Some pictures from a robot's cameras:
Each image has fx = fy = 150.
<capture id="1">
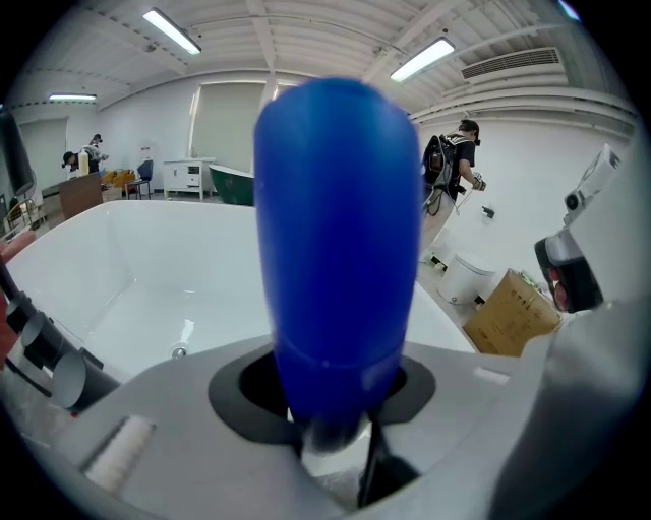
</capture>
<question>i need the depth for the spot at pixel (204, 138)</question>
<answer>around 227 centimeters</answer>
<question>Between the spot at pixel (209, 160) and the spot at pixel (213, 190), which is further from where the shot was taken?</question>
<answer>the spot at pixel (213, 190)</answer>
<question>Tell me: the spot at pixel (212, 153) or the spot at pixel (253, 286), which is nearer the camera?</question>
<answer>the spot at pixel (253, 286)</answer>
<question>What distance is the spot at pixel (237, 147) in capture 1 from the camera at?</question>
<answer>around 255 centimeters</answer>
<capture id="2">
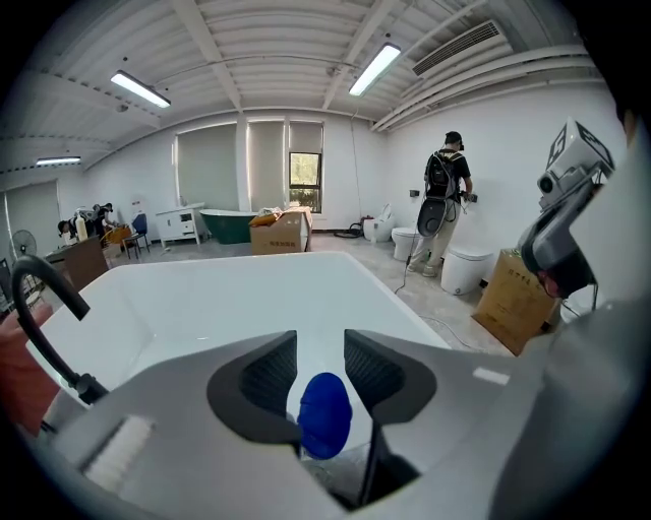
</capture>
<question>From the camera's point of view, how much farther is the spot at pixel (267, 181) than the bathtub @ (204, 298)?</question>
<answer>around 244 centimeters</answer>
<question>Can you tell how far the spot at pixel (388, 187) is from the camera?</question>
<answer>around 347 centimeters</answer>
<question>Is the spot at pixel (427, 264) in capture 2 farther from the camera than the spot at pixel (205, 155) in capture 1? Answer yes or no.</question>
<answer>no</answer>
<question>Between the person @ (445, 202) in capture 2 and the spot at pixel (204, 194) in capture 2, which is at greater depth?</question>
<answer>the spot at pixel (204, 194) in capture 2</answer>
